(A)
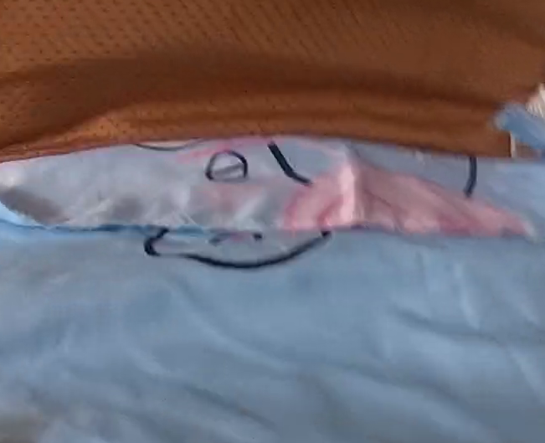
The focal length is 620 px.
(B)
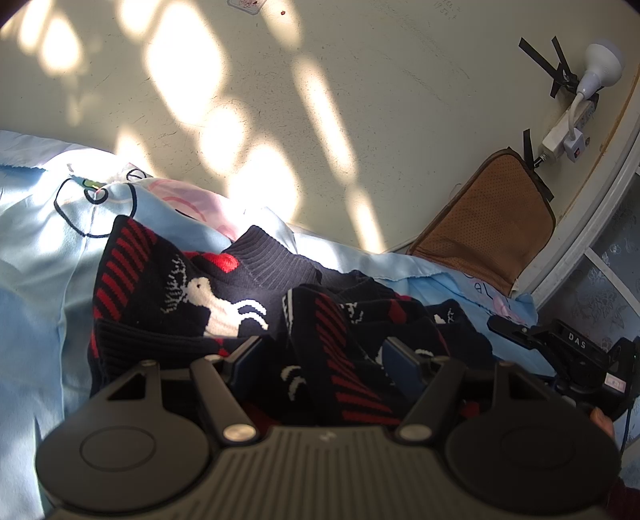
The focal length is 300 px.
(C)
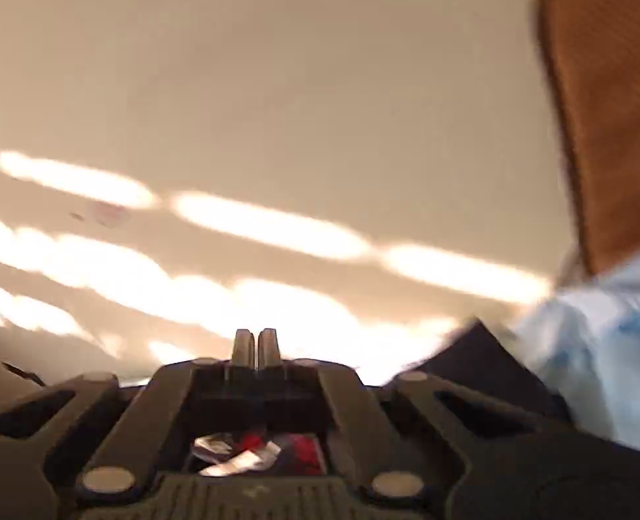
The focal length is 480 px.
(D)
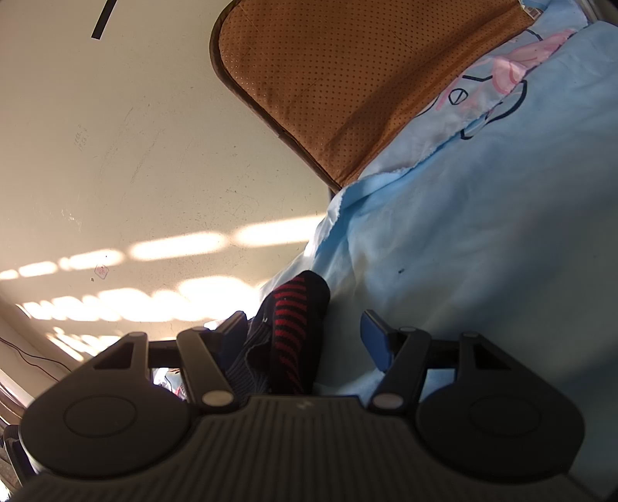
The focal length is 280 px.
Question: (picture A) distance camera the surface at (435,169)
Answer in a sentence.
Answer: The depth of the surface at (435,169) is 30.8 centimeters.

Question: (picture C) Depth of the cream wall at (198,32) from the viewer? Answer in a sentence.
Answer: The range from the camera to the cream wall at (198,32) is 19.3 centimeters.

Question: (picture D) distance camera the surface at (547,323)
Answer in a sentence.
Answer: Seen from the camera, the surface at (547,323) lies at a depth of 7.7 centimeters.

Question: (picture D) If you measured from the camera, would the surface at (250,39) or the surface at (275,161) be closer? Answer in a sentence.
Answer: In the comparison between the surface at (250,39) and the surface at (275,161), the closer to the camera is the surface at (250,39).

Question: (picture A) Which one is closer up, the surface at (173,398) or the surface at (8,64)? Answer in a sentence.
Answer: Looking at the surface at (173,398) and the surface at (8,64), the camera sits closer to the surface at (173,398).

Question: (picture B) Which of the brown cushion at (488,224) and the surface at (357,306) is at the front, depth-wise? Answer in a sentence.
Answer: Looking at the brown cushion at (488,224) and the surface at (357,306), the camera sits closer to the surface at (357,306).

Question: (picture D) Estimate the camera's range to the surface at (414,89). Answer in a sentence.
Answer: Looking through the camera, the surface at (414,89) is about 21.6 centimeters away.

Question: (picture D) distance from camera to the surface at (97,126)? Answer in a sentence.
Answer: Measured from the camera, the surface at (97,126) is 27.6 centimeters away.

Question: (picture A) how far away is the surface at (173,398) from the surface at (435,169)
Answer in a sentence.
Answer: The distance from the surface at (435,169) to the surface at (173,398) is 18.8 centimeters.

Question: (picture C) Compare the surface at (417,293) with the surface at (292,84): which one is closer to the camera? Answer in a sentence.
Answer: Of the surface at (417,293) and the surface at (292,84), the shallower in depth is the surface at (292,84).

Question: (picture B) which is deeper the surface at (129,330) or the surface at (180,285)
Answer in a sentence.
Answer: Depth comparison of the surface at (129,330) and the surface at (180,285): the farther is the surface at (180,285).

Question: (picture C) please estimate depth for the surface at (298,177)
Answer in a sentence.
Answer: Relative to the camera, the surface at (298,177) sits at a depth of 23.5 centimeters.

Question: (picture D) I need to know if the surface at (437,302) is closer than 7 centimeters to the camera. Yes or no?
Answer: No

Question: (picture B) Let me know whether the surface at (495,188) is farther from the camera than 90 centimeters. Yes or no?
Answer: No

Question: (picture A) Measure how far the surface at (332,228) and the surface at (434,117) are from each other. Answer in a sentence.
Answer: Taking depth into account, the surface at (332,228) and the surface at (434,117) are 11.0 centimeters apart.

